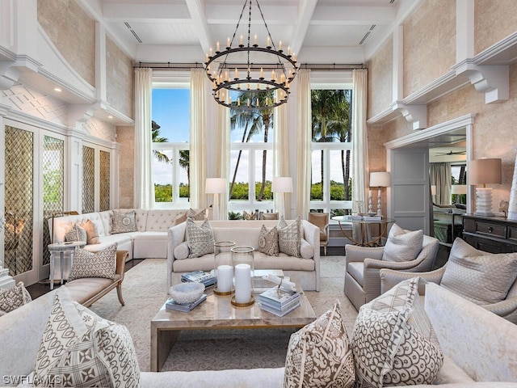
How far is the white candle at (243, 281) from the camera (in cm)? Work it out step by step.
Endpoints: (243, 263), (243, 303)
Real size: about 31.9 cm
Apparent size = 303 - 263 = 40 px
Focal length: about 280 px
Depth = focal length * real size / apparent size = 280 * 31.9 / 40 = 223.3 cm
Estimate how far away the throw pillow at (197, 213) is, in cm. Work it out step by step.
Endpoints: (186, 213), (206, 214)
Real size: about 36.7 cm
Apparent size = sqrt((206 - 186)^2 + (214 - 213)^2) = 20 px
Depth = focal length * real size / apparent size = 280 * 36.7 / 20 = 513.8 cm
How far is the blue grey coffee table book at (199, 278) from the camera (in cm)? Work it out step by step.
Endpoints: (180, 279), (216, 279)
Real size: about 33.8 cm
Apparent size = 216 - 180 = 36 px
Depth = focal length * real size / apparent size = 280 * 33.8 / 36 = 262.9 cm
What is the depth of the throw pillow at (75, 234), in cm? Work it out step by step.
Endpoints: (65, 234), (87, 234)
Real size: about 32.1 cm
Apparent size = 87 - 65 = 22 px
Depth = focal length * real size / apparent size = 280 * 32.1 / 22 = 408.5 cm
